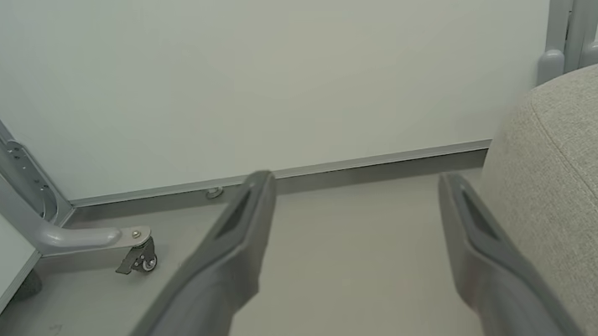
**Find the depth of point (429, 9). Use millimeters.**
589

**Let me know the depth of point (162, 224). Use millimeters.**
887

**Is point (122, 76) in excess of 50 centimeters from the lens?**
Yes.

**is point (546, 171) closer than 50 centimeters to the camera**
Yes.

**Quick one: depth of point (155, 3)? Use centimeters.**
62.5

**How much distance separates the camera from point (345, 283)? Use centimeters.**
65.5

